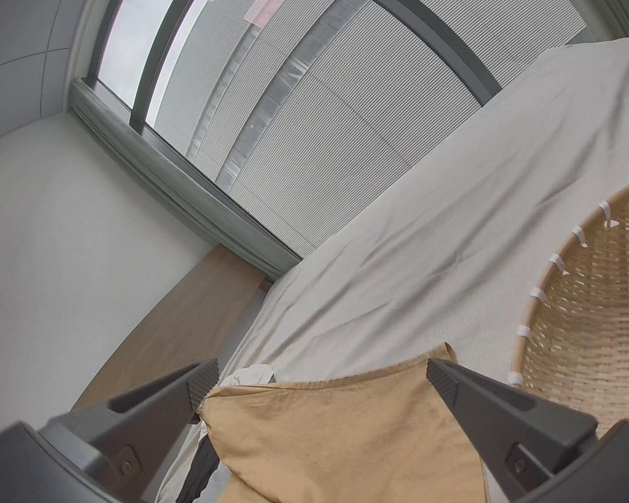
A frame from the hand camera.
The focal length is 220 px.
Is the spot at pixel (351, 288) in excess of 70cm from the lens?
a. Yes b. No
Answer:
b
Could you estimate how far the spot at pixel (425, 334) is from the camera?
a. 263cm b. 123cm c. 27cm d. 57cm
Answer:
c
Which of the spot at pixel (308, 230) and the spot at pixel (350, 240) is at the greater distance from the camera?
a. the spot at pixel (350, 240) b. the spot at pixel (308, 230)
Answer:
b
